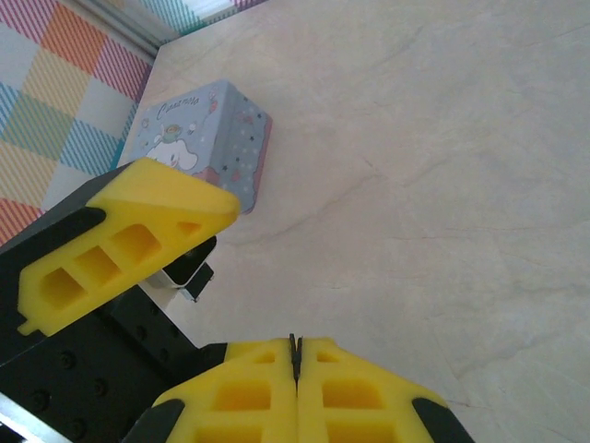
Q: Find the depth of the key at (295, 351).
A: 82 mm
Q: So is the spot at (285, 126) further from the camera than 310 mm, would you say?
A: Yes
Q: Let me know the depth of the spot at (439, 100).
A: 305 mm
Q: From the camera, how far is the padlock at (198, 138)?
A: 374 mm
Q: What's the depth to the spot at (378, 190)?
A: 315 mm
Q: Guess how far the spot at (379, 219) is from the lens.
A: 306 mm
Q: I want to know how far the spot at (324, 191) is from the camera.
A: 351 mm
Q: Determine whether the spot at (560, 177) is positioned at a distance of less than 100 mm from the camera.
A: No
